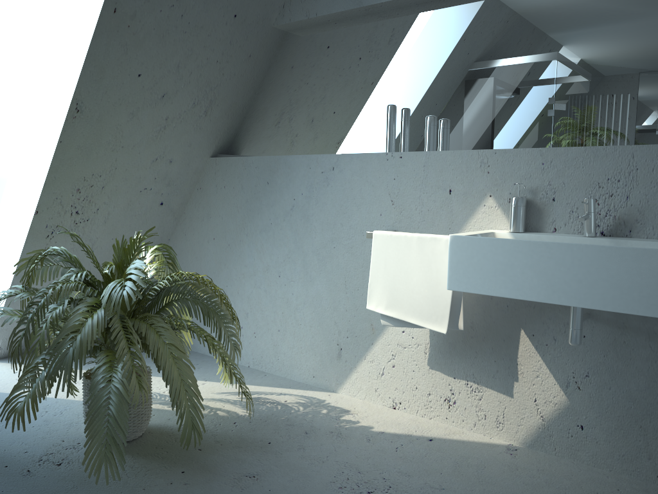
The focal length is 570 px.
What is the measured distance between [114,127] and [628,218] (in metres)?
2.34

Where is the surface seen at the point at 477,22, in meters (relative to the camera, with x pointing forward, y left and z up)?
(2.49, -0.65, 0.98)

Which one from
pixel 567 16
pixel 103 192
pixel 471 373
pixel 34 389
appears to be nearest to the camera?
pixel 34 389

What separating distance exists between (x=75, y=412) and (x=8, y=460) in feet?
1.54

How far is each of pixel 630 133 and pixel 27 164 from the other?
9.08ft

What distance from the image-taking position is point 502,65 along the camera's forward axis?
2431 mm

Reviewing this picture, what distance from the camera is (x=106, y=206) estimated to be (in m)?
3.16

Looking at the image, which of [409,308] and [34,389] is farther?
[409,308]

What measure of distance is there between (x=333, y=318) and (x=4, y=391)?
1.71 m

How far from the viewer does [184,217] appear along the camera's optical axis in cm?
363

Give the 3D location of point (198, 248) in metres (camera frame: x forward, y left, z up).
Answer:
(3.56, 0.82, -0.01)

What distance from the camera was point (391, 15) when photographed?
2.75 metres

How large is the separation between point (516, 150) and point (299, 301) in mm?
1384

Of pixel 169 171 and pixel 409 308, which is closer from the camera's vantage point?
pixel 409 308

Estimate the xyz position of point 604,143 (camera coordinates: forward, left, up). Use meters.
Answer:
(2.21, -1.07, 0.40)

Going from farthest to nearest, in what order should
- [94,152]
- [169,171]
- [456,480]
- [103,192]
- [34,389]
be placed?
[169,171] > [103,192] > [94,152] > [456,480] > [34,389]

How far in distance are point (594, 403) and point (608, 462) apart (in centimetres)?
22

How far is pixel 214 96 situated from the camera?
3.13 meters

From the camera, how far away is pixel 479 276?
6.60 feet

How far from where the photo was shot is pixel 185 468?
2.14 metres

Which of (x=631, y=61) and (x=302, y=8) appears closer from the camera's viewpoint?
(x=631, y=61)

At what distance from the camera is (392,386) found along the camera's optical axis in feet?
9.01

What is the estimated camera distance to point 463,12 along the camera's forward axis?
8.27 ft
